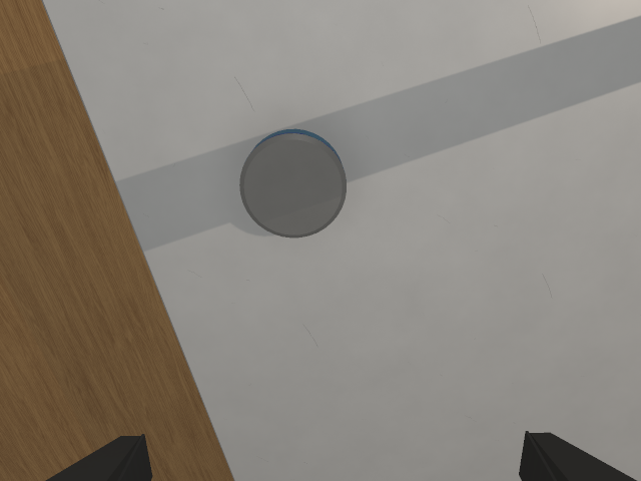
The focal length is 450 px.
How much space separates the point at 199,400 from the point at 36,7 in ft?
4.038

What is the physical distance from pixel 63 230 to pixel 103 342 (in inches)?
15.08

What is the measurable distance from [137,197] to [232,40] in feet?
0.505

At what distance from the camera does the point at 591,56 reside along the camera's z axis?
1.174 ft

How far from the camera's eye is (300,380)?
46.2 centimetres

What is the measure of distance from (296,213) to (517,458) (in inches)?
15.25

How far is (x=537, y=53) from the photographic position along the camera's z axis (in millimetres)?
356

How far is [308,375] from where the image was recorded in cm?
46.0

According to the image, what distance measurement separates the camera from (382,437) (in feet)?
1.614

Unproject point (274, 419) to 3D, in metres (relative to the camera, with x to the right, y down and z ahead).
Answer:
(-0.048, 0.190, 0.480)

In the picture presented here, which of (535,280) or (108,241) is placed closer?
(535,280)

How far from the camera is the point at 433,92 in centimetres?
36.5

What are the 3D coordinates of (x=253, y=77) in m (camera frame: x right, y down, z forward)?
(-0.053, -0.129, 0.357)

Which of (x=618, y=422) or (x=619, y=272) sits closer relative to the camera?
(x=619, y=272)

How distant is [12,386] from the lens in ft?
4.927

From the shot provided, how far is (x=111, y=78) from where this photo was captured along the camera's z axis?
35.5cm

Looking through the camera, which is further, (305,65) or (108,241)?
(108,241)
